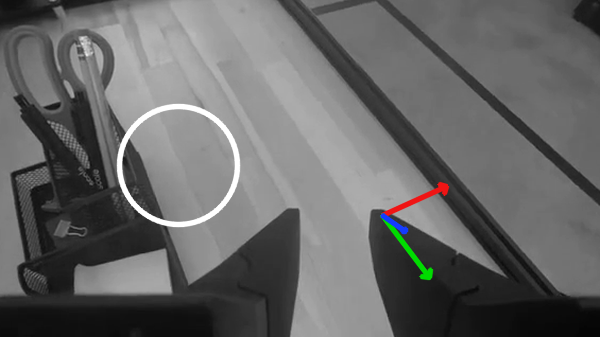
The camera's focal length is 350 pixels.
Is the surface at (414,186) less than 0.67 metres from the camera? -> yes
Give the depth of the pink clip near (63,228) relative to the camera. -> 0.304 metres
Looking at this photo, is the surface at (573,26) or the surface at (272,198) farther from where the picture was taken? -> the surface at (573,26)
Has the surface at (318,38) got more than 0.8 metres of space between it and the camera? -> no
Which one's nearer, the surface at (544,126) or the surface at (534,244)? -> the surface at (534,244)
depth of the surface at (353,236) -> 0.342 metres
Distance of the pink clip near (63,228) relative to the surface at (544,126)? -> 1.826 metres
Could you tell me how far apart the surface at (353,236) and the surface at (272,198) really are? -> 0.090 metres
